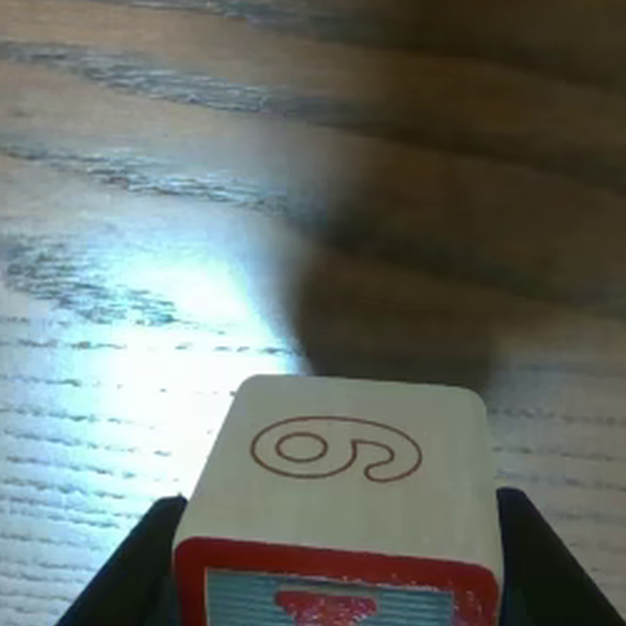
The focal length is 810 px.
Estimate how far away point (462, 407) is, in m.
0.094
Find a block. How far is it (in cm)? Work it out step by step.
Location: (340, 549)
Opposite edges: (175, 546), (500, 546)
Size in the image = 500 - 175 = 325 px
Physical size: about 2.9 cm
Distance = focal length * physical size / size in the image = 810 * 2.9 / 325 = 7.2 cm
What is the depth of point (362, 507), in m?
0.076
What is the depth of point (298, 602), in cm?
7.2
